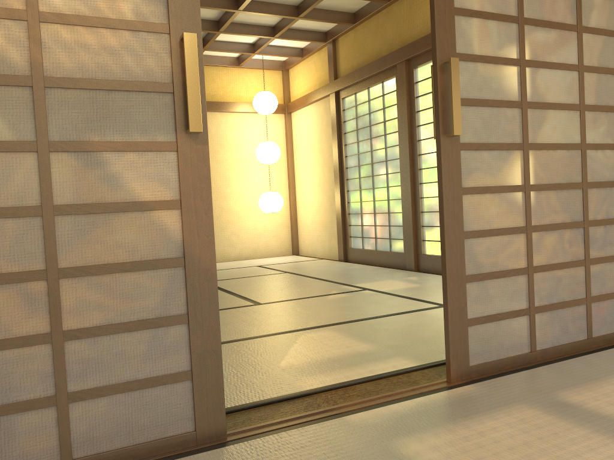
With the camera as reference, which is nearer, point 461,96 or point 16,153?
point 16,153

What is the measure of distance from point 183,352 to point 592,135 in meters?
2.10

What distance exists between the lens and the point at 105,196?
1.57 m

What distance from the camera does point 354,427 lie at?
1.75 m

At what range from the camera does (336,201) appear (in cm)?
711

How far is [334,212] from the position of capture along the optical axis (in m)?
7.26

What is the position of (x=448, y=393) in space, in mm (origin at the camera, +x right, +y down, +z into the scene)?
(536, 622, 2017)

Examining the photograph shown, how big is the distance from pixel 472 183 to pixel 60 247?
1.56m

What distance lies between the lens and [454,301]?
2.14 metres

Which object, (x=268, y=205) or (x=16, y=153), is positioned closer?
(x=16, y=153)

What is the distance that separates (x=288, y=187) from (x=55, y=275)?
694cm

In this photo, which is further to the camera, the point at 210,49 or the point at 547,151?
the point at 210,49

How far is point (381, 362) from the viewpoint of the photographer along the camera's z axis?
8.10 feet

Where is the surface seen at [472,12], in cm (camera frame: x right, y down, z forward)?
(67, -89, 216)

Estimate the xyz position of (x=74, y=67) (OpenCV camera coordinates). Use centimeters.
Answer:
(-67, -47, 153)

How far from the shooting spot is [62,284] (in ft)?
4.99

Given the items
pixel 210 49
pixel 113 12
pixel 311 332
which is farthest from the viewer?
pixel 210 49

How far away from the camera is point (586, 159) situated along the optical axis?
8.12 ft

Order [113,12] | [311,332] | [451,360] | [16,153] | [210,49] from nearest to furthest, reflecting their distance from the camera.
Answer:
[16,153], [113,12], [451,360], [311,332], [210,49]

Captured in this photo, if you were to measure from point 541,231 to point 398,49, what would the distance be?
12.5 ft

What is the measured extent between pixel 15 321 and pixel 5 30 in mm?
798

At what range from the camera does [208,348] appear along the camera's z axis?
1700 millimetres

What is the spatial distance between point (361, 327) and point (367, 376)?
0.90 metres
